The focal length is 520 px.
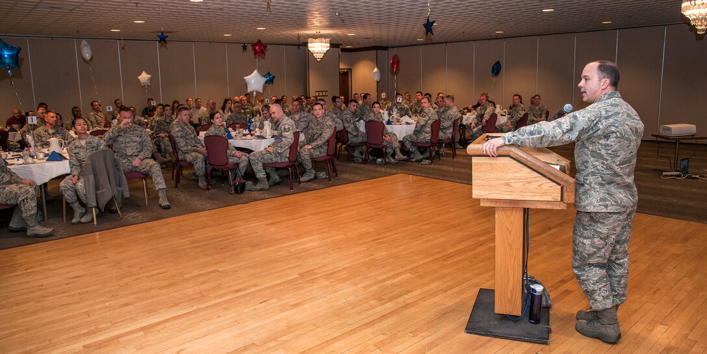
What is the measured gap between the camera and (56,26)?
1204 centimetres

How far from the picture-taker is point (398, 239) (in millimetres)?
5660

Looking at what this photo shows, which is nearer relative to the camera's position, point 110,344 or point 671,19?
point 110,344

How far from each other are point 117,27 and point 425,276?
11.1 m

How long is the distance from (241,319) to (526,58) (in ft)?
51.6

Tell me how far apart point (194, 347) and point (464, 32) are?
45.9ft

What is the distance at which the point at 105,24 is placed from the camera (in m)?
11.7

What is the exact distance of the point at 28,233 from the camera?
6004mm

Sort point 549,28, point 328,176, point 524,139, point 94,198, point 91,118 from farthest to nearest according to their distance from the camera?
point 549,28
point 91,118
point 328,176
point 94,198
point 524,139

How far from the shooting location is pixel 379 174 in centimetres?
970

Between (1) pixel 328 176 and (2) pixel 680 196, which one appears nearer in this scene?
(2) pixel 680 196

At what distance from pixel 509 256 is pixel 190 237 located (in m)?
3.85

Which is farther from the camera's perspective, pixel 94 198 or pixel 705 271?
pixel 94 198

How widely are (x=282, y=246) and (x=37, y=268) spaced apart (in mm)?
2350

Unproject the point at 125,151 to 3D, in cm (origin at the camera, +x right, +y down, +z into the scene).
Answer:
(-329, -36, 751)

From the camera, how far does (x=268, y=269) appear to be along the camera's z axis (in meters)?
4.83

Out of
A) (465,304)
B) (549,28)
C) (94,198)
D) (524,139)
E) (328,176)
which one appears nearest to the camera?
(524,139)

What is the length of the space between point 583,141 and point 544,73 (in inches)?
585

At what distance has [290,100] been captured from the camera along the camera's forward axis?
2002cm

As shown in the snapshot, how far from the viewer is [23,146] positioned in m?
9.97

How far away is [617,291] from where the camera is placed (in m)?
3.24

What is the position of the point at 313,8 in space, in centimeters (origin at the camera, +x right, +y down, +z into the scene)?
(-74, -311, 961)

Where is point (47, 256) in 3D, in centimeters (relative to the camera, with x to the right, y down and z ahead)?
(-316, 82, 537)
